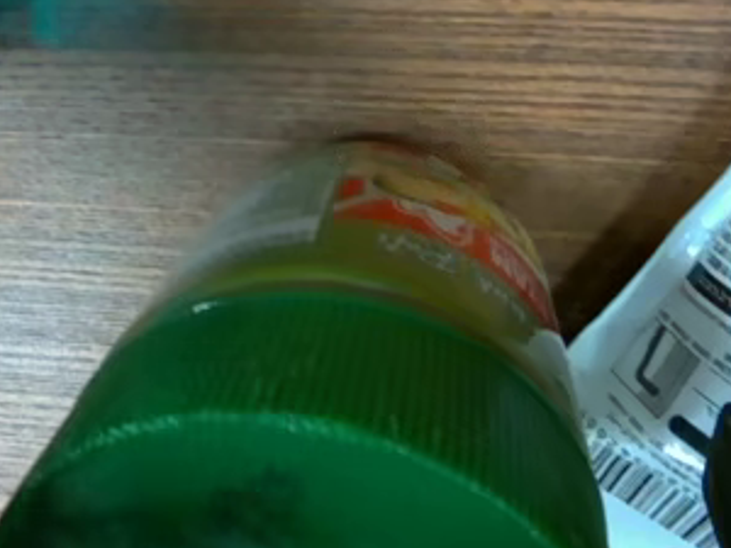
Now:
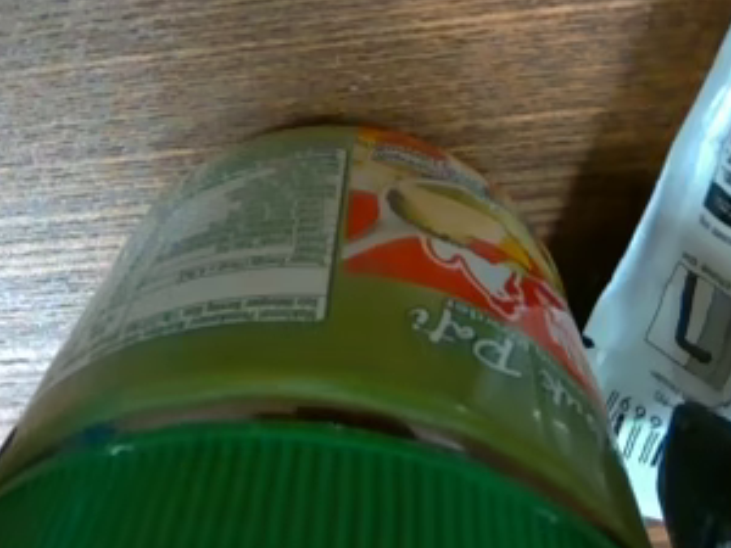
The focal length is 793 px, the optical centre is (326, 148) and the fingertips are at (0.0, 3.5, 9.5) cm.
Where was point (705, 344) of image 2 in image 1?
[657, 381]
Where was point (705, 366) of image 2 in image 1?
[652, 398]
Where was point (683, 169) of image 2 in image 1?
[677, 247]
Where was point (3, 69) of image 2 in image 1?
[175, 135]
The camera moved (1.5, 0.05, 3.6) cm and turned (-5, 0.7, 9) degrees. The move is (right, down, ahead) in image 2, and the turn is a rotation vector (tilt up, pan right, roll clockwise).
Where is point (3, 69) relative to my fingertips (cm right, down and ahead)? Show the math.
Match in image 1: (175, 135)
Lens distortion: small
Corrected for the turn = (175, 135) rotated by (5, -0.7, -9) degrees = (159, 90)
Parallax in x = 159 - 3 = 156 px
Pixels from centre = 159 - 326 = -167 px
Depth = (focal length * move right - pixels from centre * move ahead) / parallax = (793 * 1.5 - (-167) * 3.6) / 156 = (1189.5 - (-601.2)) / 156 = 1790.7 / 156 = 11.5 cm
Right of the camera = (x - centre x) * depth / focal length = (3 - 326) * 11.5 / 793 = -4.7 cm
Down from the camera = (y - centre y) * depth / focal length = (69 - 148) * 11.5 / 793 = -1.1 cm
Offset = (right, down, depth) - fingertips = (-4.7, -1.1, 11.5) - (0.0, 3.5, 9.5) = (-4.7, -4.6, 2.0) cm
Between the fingers? no
